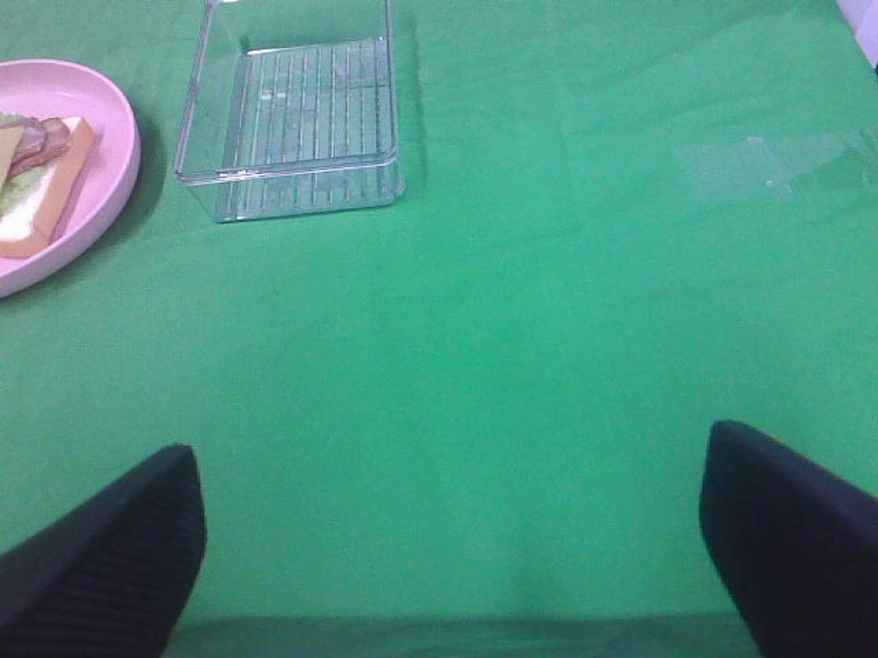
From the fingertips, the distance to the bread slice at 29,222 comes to 39cm.
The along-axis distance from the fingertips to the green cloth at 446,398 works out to 22cm.
